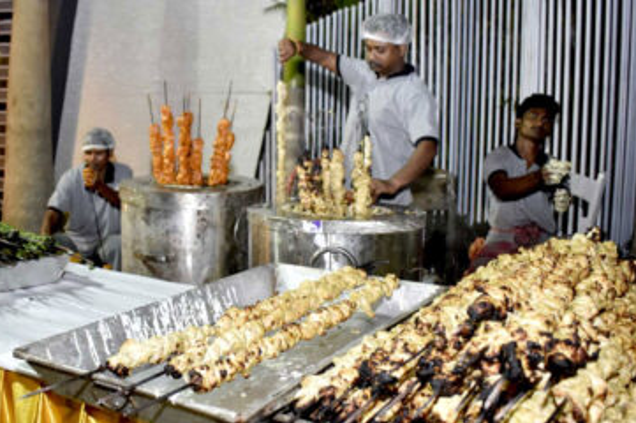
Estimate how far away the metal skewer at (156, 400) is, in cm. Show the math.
Edges: (125, 416), (192, 385)
Actual span ≈ 20.0 cm
Span in the image = √((192 - 125)² + (416 - 385)²) = 74 px
Focal length ≈ 600 px
Depth = focal length × actual span / span in the image = 600 × 20.0 / 74 = 162.2 cm
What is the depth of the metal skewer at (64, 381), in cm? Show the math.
Edges: (23, 398), (107, 367)
Actual span ≈ 26.0 cm
Span in the image = √((107 - 23)² + (398 - 367)²) = 90 px
Depth = focal length × actual span / span in the image = 600 × 26.0 / 90 = 173.3 cm
